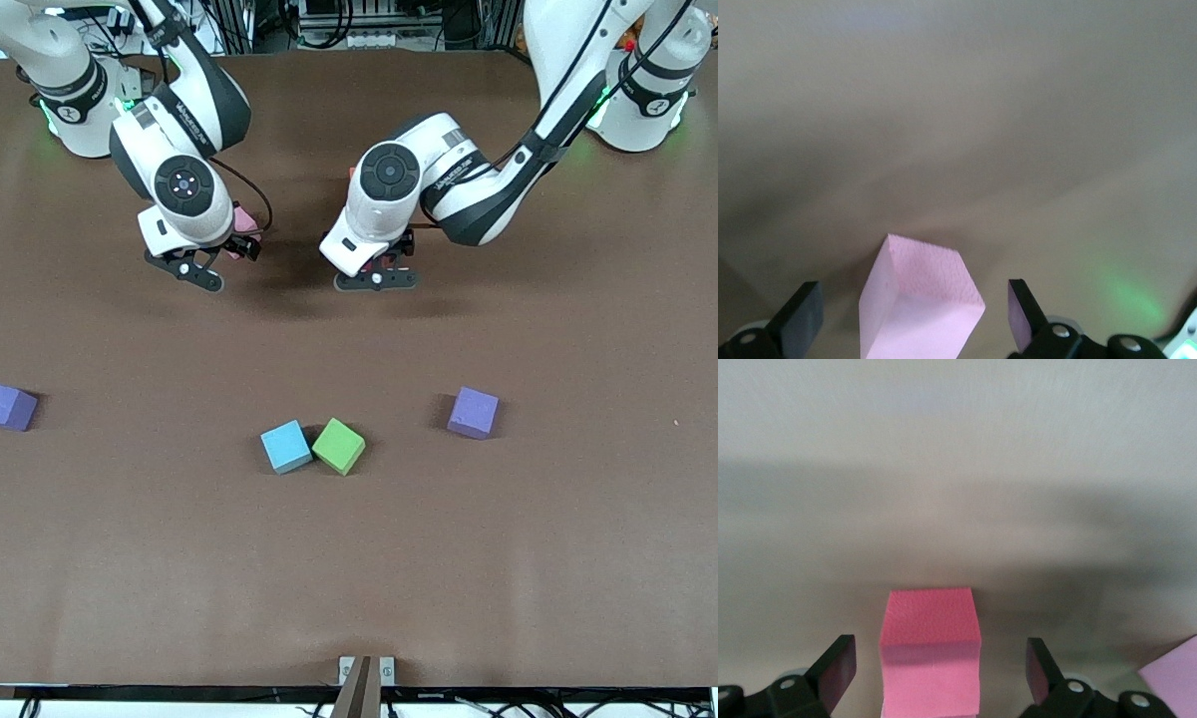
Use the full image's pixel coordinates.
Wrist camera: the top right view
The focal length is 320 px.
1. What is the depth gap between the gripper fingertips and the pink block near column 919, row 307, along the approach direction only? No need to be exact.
About 1 cm.
